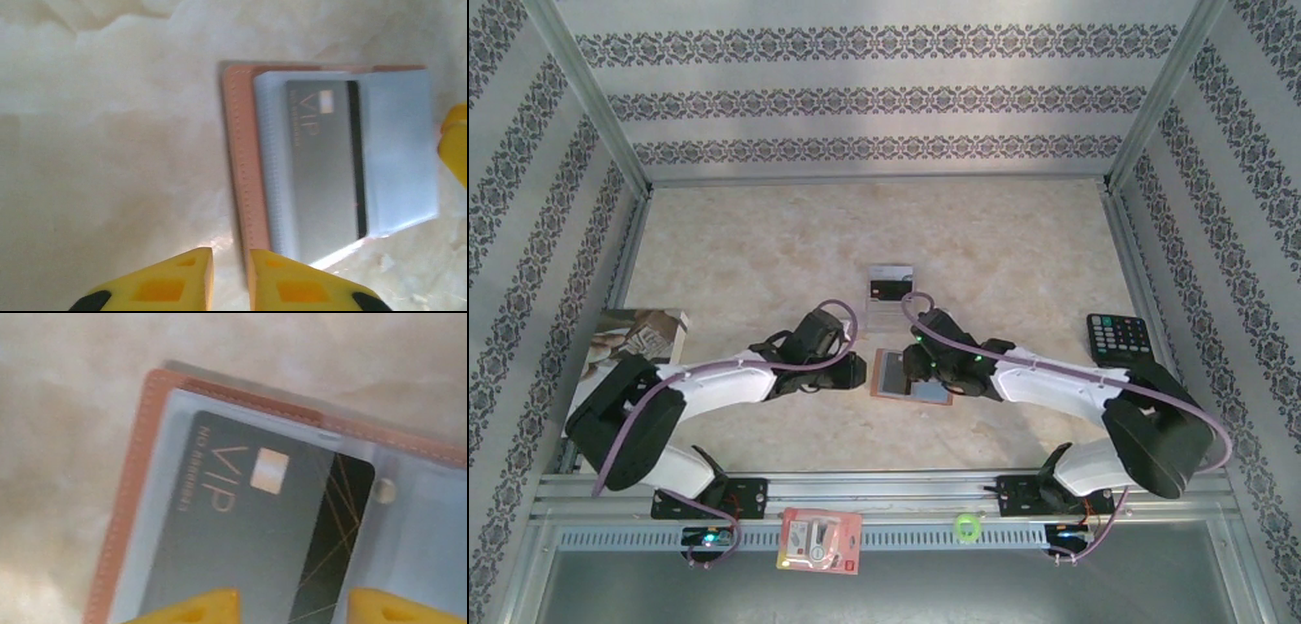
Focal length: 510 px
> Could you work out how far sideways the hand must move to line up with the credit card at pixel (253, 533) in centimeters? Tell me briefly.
Something like 1.1 cm left.
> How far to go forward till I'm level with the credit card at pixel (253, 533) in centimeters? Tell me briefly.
Approximately 4.4 cm.
